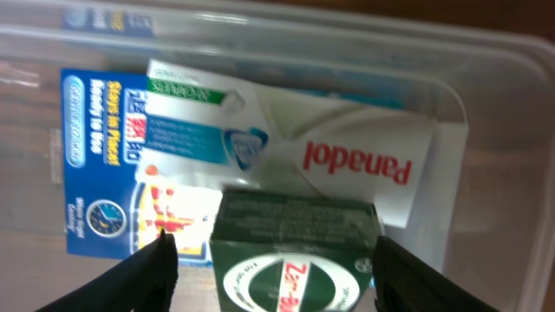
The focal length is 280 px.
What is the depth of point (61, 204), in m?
0.18
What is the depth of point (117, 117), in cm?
13.5
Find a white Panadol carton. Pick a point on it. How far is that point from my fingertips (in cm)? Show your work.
Where the fingertips would meet: pixel (274, 258), depth ≈ 9.5 cm
White Panadol carton: pixel (241, 133), depth ≈ 11.3 cm
Ahead = object depth - fingertip depth = 11.3 - 9.5 = 1.8 cm
Right of the fingertips ≈ -1.3 cm
Down from the fingertips ≈ -4.3 cm
Distance = sqrt(ahead^2 + right^2 + down^2) = sqrt(1.8^2 + (-1.3)^2 + (-4.3)^2) = 4.8 cm
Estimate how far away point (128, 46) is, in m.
0.17
